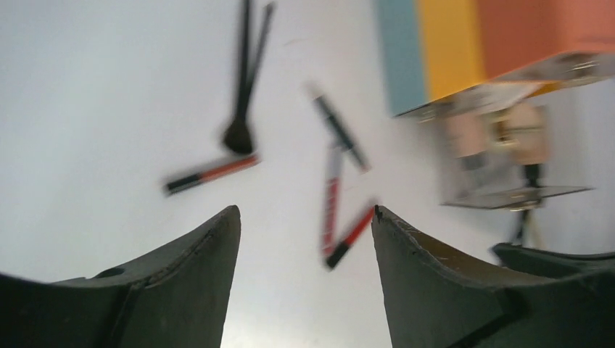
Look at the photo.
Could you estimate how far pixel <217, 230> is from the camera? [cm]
Around 11 cm.
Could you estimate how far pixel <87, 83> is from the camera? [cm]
It's about 31 cm away.
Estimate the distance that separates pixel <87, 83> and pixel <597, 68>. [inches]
It's about 19 in.
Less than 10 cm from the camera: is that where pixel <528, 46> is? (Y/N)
N.
